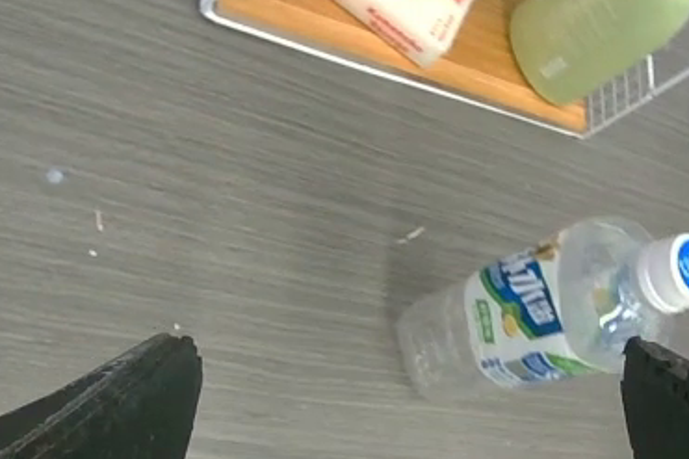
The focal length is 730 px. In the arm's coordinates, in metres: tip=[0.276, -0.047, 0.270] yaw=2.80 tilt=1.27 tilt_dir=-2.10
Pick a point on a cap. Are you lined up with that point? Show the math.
Cap: pixel (676, 272)
Where the gripper would land if it went straight down: (147, 449)
Gap right in the picture ≈ 0.158 m
Gap up in the picture ≈ 0.060 m
Picture right, in the arm's axes = (cos(yaw), sin(yaw)) = (cos(2.80), sin(2.80)) = (-0.942, 0.335)
Picture up, in the arm's axes = (-sin(yaw), cos(yaw)) = (-0.335, -0.942)
Move = gap right * picture right + gap up * picture up = 0.158 * (-0.942, 0.335) + 0.060 * (-0.335, -0.942) = (-0.169, -0.004) m
Goal = tip + move = (0.276, -0.047) + (-0.169, -0.004) = (0.107, -0.051) m
Length of the move = sqrt((-0.169)^2 + (-0.004)^2) = 0.169 m
Lined up (within 0.02 m)? 0.169 >= 0.02, so no
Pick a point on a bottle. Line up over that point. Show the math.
Bottle: pixel (554, 311)
Where the gripper would land if it went straight down: (147, 449)
Gap right in the picture ≈ 0.140 m
Gap up in the picture ≈ 0.055 m
Picture right, in the arm's axes = (cos(yaw), sin(yaw)) = (cos(2.80), sin(2.80)) = (-0.942, 0.335)
Picture up, in the arm's axes = (-sin(yaw), cos(yaw)) = (-0.335, -0.942)
Move = gap right * picture right + gap up * picture up = 0.140 * (-0.942, 0.335) + 0.055 * (-0.335, -0.942) = (-0.150, -0.005) m
Goal = tip + move = (0.276, -0.047) + (-0.150, -0.005) = (0.126, -0.052) m
Length of the move = sqrt((-0.150)^2 + (-0.005)^2) = 0.150 m
Lined up already (within 0.02 m)? 0.150 >= 0.02, so no
